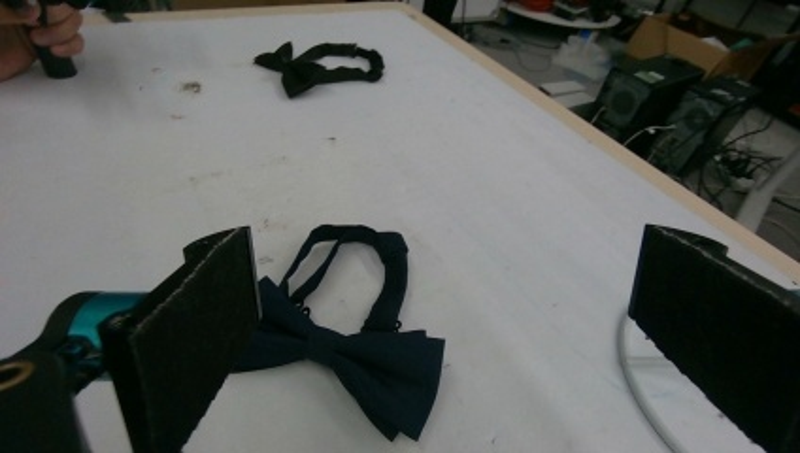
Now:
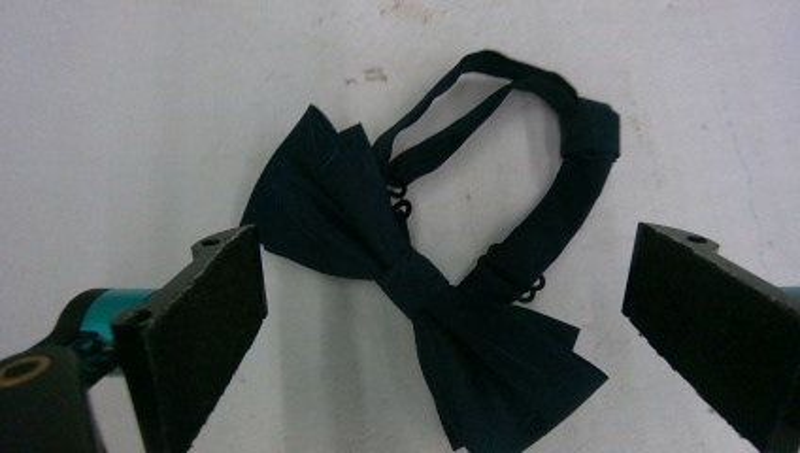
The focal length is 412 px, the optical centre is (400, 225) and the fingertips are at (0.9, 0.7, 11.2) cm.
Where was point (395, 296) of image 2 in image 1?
[316, 356]
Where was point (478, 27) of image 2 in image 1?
[314, 222]
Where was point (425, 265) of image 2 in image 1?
[328, 331]
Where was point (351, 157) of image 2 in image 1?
[269, 292]
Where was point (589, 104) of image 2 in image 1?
[383, 234]
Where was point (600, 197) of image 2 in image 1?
[410, 271]
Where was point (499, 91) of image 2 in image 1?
[335, 245]
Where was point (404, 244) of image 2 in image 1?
[311, 324]
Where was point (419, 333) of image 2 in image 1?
[339, 370]
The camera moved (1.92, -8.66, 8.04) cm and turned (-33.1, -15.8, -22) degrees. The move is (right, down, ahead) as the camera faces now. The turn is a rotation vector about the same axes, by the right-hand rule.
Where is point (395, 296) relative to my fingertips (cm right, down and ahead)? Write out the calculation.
Match in image 1: (316, 356)
Lens distortion: small
With the camera's turn undone = (316, 356) rotated by (33.1, 15.8, 22) degrees = (436, 97)
Disparity in y = 97 - 296 = -199 px
Pixels from centre = 97 - 225 = -128 px
Depth = (focal length * move down - pixels from centre * move ahead) / disparity = (412 * (-8.66) - (-128) * 8.04) / (-199) = (-3567.92 - (-1029.12)) / (-199) = -2538.8 / (-199) = 12.8 cm
Right of the camera = (x - centre x) * depth / focal length = (395 - 400) * 12.8 / 412 = -0.2 cm
Down from the camera = (y - centre y) * depth / focal length = (296 - 225) * 12.8 / 412 = 2.2 cm
Offset = (right, down, depth) - fingertips = (-0.2, 2.2, 12.8) - (0.9, 0.7, 11.2) = (-1.1, 1.5, 1.6) cm
Between the fingers? no
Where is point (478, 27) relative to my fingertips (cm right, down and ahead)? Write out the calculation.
Match in image 1: (314, 222)
Lens distortion: small
With the camera's turn undone = (314, 222) rotated by (33.1, 15.8, 22) degrees = (485, -57)
Disparity in y = -57 - 27 = -84 px
Pixels from centre = -57 - 225 = -282 px
Depth = (focal length * move down - pixels from centre * move ahead) / disparity = (412 * (-8.66) - (-282) * 8.04) / (-84) = (-3567.92 - (-2267.28)) / (-84) = -1300.64 / (-84) = 15.5 cm
Right of the camera = (x - centre x) * depth / focal length = (478 - 400) * 15.5 / 412 = 2.9 cm
Down from the camera = (y - centre y) * depth / focal length = (27 - 225) * 15.5 / 412 = -7.4 cm
Offset = (right, down, depth) - fingertips = (2.9, -7.4, 15.5) - (0.9, 0.7, 11.2) = (2.0, -8.1, 4.3) cm
Between the fingers? no
